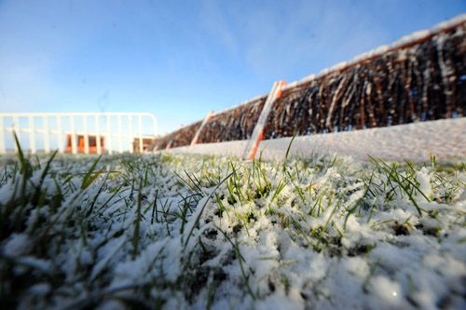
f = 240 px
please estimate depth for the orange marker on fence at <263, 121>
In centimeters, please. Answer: 372.3
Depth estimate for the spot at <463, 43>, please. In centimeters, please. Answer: 242.7
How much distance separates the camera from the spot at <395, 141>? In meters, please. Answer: 2.659
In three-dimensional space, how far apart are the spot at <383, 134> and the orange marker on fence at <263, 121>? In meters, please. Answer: 1.600
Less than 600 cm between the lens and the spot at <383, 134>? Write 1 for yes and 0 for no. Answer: 1
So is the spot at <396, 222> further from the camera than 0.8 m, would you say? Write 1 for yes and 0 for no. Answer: 1
